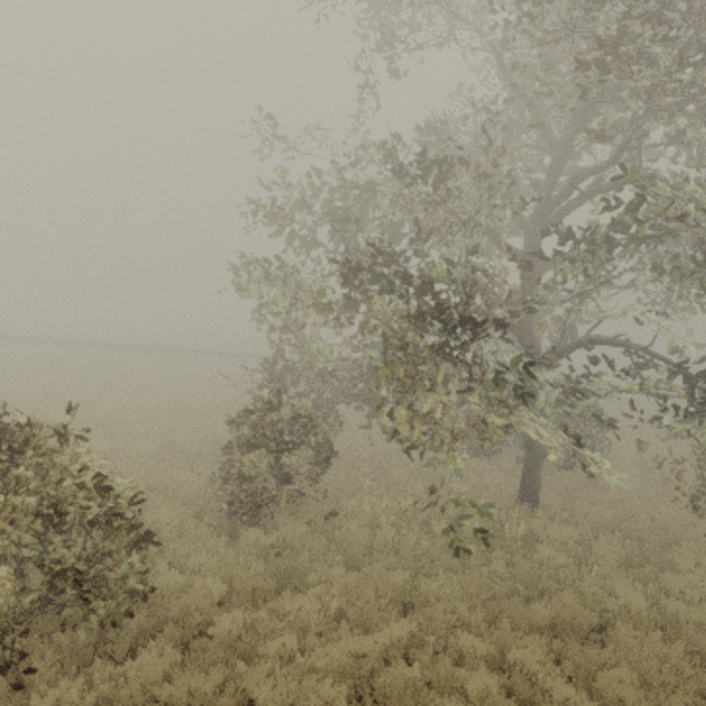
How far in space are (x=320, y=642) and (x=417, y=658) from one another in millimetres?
1312

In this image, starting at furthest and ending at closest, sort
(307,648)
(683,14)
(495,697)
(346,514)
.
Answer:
1. (346,514)
2. (683,14)
3. (307,648)
4. (495,697)

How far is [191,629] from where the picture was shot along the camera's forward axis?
9016 mm

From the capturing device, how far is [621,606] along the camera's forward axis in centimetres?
1031

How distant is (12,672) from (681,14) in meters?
12.5

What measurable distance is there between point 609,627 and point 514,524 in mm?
3587

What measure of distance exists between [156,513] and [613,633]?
25.3 feet

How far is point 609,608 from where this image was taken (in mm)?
10117

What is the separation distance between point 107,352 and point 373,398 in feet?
76.4

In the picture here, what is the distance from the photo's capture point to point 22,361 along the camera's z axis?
94.0 feet

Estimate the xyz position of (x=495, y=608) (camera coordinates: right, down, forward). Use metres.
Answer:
(2.14, 3.71, 9.62)

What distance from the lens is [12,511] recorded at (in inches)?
274

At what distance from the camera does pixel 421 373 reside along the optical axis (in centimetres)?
965

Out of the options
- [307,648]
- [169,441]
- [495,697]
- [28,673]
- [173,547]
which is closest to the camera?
[28,673]

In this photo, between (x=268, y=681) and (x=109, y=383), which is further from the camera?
(x=109, y=383)

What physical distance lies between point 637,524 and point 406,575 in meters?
6.47

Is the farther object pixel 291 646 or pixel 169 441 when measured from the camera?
pixel 169 441

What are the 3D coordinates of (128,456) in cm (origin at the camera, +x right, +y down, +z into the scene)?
(-538, 241, 1570)

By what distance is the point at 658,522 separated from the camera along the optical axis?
14.2 meters

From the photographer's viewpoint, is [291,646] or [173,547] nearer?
[291,646]

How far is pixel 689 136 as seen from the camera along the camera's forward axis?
9795mm

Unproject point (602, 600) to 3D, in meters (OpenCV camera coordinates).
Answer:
(4.05, 3.93, 10.39)

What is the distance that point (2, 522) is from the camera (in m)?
6.95
